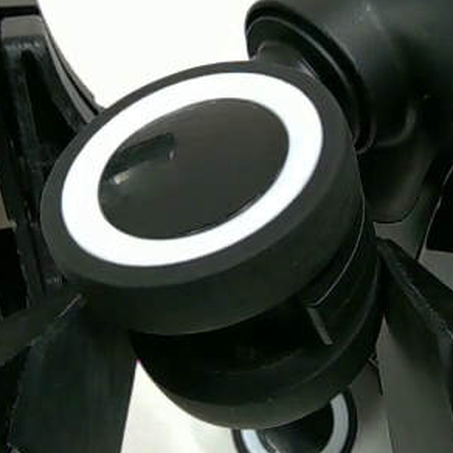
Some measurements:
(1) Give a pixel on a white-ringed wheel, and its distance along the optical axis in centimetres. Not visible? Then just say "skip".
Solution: (190,188), 11 cm
